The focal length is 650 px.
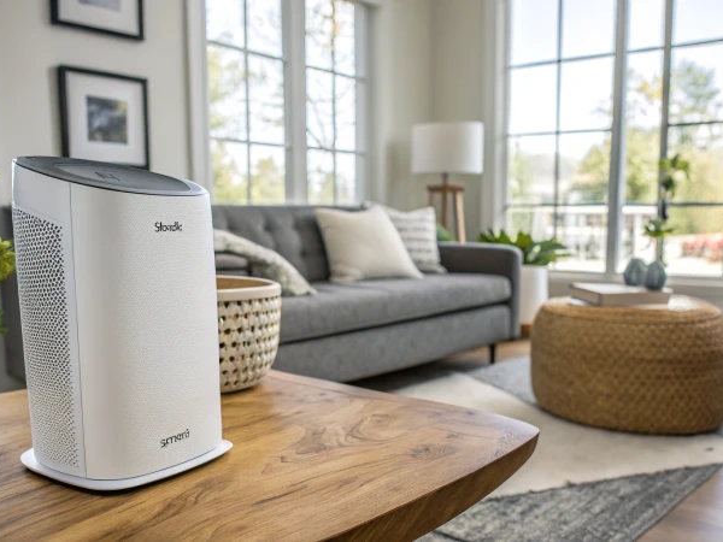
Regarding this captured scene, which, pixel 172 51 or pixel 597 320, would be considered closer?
pixel 597 320

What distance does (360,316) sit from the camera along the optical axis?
2428mm

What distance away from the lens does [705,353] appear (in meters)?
2.05

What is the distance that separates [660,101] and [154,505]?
449 cm

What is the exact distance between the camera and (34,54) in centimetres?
258

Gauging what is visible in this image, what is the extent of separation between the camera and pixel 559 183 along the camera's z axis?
4.66 meters

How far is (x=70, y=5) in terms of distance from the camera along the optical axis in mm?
2679

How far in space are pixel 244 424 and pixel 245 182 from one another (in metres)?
3.03

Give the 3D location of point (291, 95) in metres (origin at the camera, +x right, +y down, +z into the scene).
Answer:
(-0.42, -1.04, 3.89)

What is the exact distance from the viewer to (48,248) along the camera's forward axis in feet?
1.75

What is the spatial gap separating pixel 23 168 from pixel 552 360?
199cm

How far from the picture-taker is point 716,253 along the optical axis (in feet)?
13.6

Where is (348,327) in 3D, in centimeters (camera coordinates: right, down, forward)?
(-5, 20, 238)

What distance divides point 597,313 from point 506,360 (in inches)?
46.4

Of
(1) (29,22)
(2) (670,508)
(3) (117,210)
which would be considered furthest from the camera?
(1) (29,22)

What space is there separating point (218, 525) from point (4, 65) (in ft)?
8.35

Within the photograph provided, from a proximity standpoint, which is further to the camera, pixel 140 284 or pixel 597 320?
pixel 597 320

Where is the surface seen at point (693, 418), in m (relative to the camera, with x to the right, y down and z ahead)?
(1.06, 0.47, 2.09)

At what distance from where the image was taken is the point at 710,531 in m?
1.49

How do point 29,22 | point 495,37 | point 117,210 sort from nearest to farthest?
point 117,210 → point 29,22 → point 495,37

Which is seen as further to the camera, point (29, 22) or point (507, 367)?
point (507, 367)

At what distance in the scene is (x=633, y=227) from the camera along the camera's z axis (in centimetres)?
442

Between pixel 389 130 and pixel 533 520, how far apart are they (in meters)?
3.51
